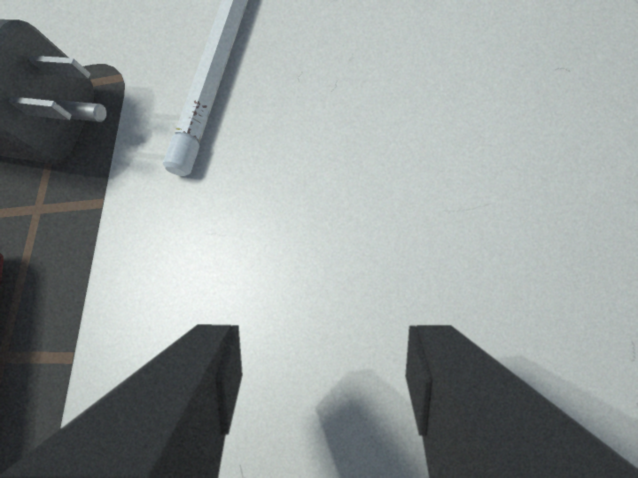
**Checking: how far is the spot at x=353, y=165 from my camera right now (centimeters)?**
12.6 cm

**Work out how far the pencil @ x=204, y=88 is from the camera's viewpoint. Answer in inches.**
5.5 in

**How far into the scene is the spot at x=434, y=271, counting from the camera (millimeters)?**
111 mm

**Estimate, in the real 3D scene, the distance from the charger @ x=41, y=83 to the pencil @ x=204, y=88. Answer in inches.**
1.8 in

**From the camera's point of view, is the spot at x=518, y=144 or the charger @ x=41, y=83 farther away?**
the charger @ x=41, y=83

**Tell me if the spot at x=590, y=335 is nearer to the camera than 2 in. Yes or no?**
no

